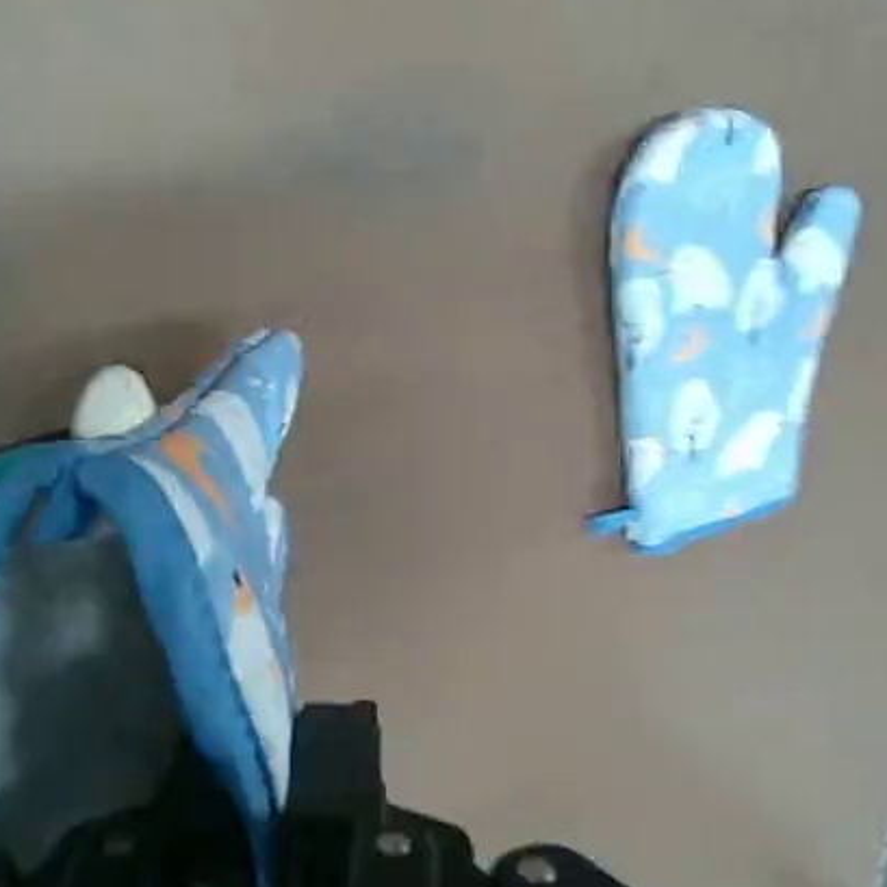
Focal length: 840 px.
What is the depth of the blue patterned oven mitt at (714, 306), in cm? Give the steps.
True size ≈ 25.9 cm
Edge pixels: (658, 552), (758, 119)
Size in the image = sqrt((758 - 658)^2 + (552 - 119)^2) = 444 px
Distance from the camera = focal length * true size / size in the image = 840 * 25.9 / 444 = 49.0 cm
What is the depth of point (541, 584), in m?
0.543
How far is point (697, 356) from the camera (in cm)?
49.1
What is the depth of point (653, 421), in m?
0.499
